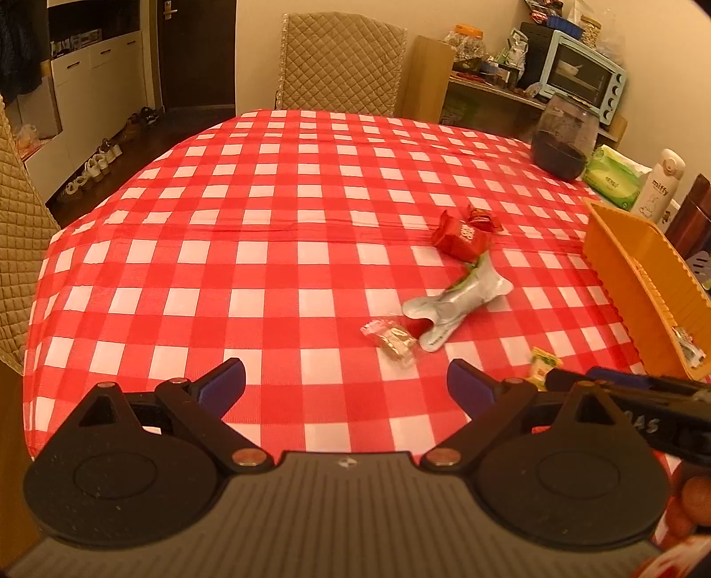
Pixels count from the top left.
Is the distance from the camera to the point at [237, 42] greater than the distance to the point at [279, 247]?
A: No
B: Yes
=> B
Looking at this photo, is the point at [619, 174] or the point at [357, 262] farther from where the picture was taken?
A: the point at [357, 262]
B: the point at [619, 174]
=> B
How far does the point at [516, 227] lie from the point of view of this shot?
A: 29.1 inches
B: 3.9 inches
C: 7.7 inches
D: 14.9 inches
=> D
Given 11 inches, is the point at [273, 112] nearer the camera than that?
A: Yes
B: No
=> B
